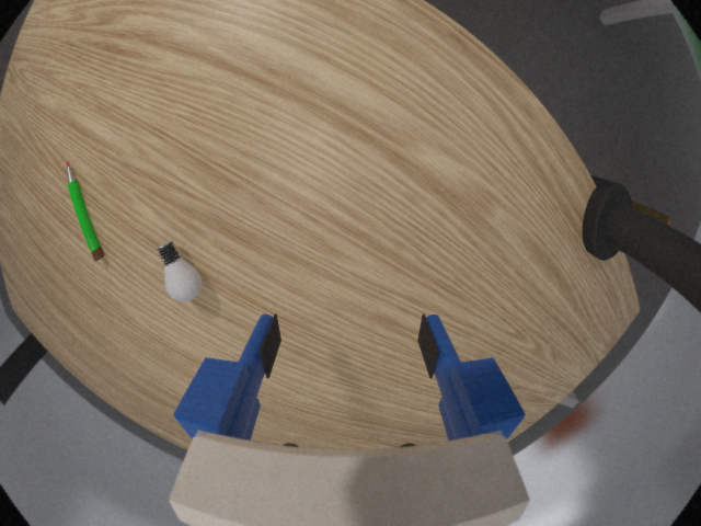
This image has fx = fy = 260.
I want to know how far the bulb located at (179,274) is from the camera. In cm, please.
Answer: 17.4 centimeters.
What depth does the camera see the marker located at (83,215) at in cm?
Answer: 16.0 centimeters.
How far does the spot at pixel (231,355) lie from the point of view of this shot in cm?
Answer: 24.5 centimeters.
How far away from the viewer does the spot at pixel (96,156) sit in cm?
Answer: 14.6 centimeters.
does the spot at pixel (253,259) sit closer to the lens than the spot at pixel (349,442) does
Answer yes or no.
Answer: Yes.
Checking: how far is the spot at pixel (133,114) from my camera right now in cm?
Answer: 13.7 centimeters.
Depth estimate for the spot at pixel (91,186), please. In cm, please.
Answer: 15.8 centimeters.
